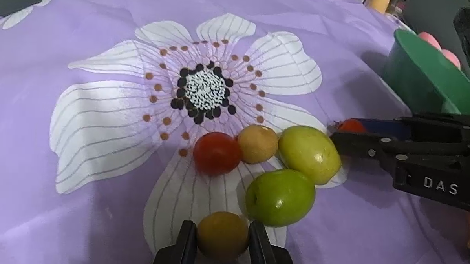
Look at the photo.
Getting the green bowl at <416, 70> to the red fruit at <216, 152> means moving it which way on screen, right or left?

Left

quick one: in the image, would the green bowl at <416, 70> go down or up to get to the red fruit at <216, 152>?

Down

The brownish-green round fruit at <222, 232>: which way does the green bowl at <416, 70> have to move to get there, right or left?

Left

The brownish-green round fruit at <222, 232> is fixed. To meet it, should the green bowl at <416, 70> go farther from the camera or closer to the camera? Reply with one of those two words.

Closer

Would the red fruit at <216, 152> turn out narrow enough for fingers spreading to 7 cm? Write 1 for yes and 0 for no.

1

